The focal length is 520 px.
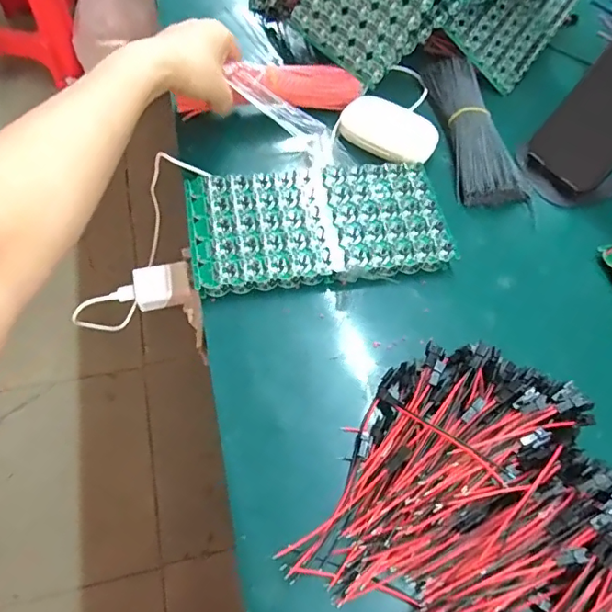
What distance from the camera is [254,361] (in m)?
0.37

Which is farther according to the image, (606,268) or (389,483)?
(606,268)

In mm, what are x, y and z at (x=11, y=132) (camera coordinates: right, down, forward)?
(-174, -102, 309)

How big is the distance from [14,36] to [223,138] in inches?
47.78

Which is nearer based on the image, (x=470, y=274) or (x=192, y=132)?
(x=470, y=274)

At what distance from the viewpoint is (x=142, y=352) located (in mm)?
1100

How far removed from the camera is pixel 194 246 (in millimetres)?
409

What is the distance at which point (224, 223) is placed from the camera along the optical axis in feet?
1.37

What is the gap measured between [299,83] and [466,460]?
14.50 inches

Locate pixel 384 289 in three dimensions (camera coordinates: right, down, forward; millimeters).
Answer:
(62, -13, 415)

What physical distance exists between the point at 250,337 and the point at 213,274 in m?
0.06

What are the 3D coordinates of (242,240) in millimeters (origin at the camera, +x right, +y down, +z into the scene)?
(-50, -52, 412)

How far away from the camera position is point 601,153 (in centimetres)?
45.5

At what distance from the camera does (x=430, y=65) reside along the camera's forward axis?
54.5 centimetres

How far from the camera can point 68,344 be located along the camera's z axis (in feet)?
3.92

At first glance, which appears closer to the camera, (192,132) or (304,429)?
(304,429)

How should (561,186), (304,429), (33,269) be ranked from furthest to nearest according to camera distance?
(561,186) → (304,429) → (33,269)

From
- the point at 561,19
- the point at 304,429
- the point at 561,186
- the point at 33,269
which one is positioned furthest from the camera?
the point at 561,19

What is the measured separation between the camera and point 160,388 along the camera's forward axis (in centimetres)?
107.6

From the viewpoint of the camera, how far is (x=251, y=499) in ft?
1.06

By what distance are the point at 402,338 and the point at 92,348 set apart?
2.792 ft

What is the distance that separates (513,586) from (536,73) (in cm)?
50.8

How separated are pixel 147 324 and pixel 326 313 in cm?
79.4
